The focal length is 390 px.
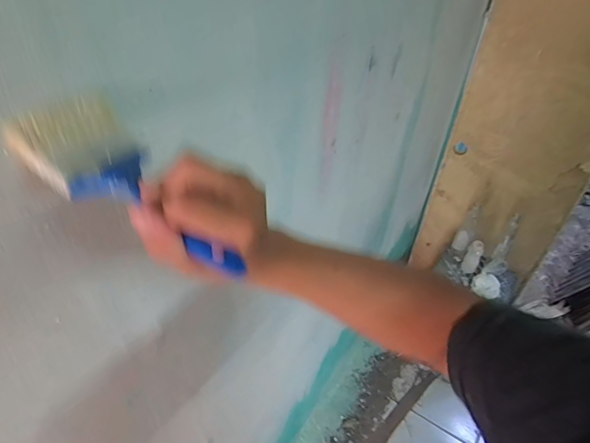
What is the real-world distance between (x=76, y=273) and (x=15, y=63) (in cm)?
18.8

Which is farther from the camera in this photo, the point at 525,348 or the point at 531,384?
the point at 525,348

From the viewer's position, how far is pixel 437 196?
184.2 cm

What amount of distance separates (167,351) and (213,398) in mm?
246

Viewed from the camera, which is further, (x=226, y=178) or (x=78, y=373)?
(x=78, y=373)

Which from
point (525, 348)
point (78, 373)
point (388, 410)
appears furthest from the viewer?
point (388, 410)

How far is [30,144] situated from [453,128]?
5.423 ft

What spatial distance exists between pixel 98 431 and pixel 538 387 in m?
0.47

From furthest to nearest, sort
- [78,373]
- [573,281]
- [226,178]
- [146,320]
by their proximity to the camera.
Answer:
[573,281] → [146,320] → [78,373] → [226,178]

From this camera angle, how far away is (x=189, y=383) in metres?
0.61

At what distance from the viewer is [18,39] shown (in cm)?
23.9

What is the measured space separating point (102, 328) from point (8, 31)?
291mm

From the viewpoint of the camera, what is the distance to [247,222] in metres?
0.25

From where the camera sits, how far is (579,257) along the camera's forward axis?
7.636ft

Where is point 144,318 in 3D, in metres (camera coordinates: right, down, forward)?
(-0.183, 0.118, 0.450)

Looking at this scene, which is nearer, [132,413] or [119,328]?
[119,328]

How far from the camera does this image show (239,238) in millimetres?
251

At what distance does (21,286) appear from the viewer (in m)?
0.31

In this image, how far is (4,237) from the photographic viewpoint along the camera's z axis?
277mm

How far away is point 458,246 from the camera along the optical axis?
5.574ft

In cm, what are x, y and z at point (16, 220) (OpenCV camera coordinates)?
(-21.7, -0.1, 28.0)

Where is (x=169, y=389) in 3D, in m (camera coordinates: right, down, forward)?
(-0.191, 0.255, 0.569)

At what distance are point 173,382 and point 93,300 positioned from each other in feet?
0.86
